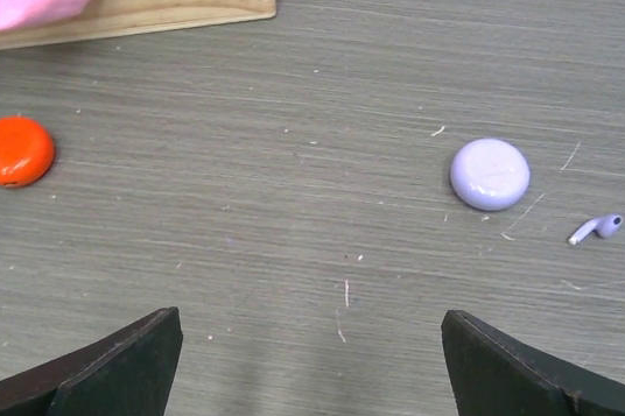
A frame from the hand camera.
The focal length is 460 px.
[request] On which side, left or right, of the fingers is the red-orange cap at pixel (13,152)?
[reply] left
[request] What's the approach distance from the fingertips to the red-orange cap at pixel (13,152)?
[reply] 162 millimetres
